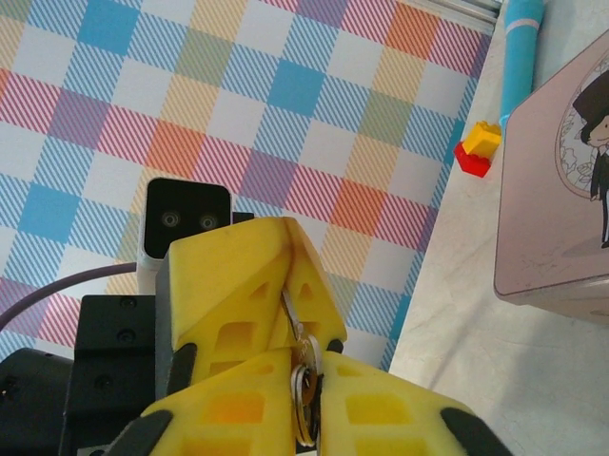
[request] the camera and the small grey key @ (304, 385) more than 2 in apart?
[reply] Yes.
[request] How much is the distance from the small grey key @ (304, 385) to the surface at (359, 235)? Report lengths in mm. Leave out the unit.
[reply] 627
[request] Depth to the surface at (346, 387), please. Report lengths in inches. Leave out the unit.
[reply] 3
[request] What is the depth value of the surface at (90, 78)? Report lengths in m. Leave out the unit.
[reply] 0.66
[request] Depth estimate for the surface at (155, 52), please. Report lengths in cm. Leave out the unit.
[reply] 67
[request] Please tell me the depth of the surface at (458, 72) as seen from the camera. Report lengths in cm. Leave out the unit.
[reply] 71
